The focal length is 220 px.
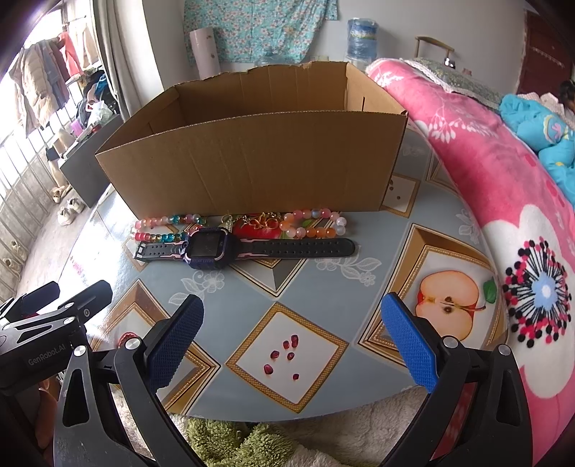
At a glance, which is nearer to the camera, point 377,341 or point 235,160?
point 377,341

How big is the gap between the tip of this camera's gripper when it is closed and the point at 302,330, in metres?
0.04

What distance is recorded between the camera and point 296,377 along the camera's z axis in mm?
135

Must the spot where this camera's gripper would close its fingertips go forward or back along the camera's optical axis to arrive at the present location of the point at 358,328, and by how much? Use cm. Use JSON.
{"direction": "forward", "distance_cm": 2.4}

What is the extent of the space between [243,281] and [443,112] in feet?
1.58

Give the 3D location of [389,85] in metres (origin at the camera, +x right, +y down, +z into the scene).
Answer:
(0.287, -0.457, 0.506)

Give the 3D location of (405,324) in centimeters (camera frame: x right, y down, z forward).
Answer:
(4.9, 3.8, 8.3)

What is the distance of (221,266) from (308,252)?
79mm

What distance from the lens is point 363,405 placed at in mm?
118

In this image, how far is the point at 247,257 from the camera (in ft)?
0.64

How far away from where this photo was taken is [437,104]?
1.143 ft

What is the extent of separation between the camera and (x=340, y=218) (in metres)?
0.21

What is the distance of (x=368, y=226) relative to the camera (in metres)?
0.21

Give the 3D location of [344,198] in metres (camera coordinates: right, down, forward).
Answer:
(0.048, -0.036, 0.206)

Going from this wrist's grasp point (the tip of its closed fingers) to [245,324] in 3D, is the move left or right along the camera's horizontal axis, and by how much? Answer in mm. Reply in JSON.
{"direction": "left", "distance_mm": 39}

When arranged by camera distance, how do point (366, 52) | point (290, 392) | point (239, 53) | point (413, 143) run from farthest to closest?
point (239, 53) > point (366, 52) > point (413, 143) > point (290, 392)

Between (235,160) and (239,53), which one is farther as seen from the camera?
(239,53)

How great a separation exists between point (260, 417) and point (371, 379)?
0.277ft

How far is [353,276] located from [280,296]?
6.3 centimetres

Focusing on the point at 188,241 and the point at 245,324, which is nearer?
the point at 245,324

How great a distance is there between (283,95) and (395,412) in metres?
0.45

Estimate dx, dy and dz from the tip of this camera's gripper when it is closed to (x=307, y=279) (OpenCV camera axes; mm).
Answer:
(10, -1, 52)

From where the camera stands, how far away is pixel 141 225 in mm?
232

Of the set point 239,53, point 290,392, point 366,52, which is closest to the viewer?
point 290,392

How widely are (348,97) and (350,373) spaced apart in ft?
1.23

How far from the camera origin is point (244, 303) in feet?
0.56

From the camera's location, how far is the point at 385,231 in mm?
202
